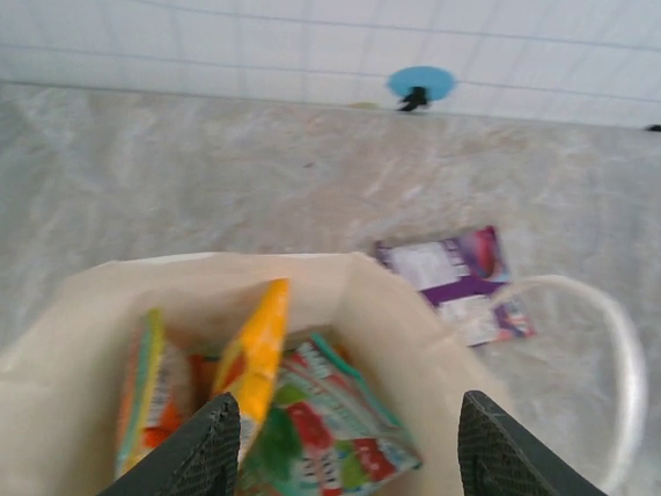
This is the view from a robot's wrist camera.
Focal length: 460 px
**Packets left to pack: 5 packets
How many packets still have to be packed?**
There are 5 packets left to pack.

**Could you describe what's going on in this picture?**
A gripper is positioned over an open, pale bag holding several colorful packets. The bag rests on a mottled grey surface, with another packet lying outside it. A white tiled wall runs along the back.

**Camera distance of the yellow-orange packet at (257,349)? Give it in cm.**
24.9 cm from the camera.

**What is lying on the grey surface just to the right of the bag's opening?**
It is a purple and white packet with a bit of red on it.

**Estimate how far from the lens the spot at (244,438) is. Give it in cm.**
Somewhere near 23.3 cm.

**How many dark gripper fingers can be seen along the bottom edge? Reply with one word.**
Two

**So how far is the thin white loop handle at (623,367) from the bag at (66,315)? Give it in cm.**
Close to 53.1 cm.

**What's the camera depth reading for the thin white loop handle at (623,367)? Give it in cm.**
It's roughly 48.3 cm from the lens.

